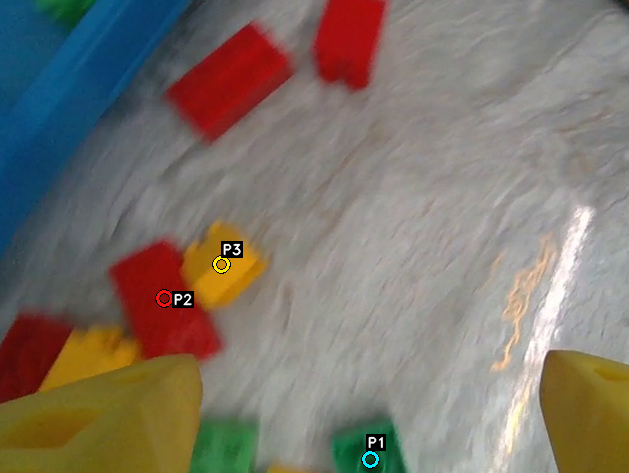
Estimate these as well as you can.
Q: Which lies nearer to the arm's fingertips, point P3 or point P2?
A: Point P3.
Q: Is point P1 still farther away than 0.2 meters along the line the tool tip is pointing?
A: No.
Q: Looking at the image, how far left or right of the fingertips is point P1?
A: Best guess: 0.002 meters right.
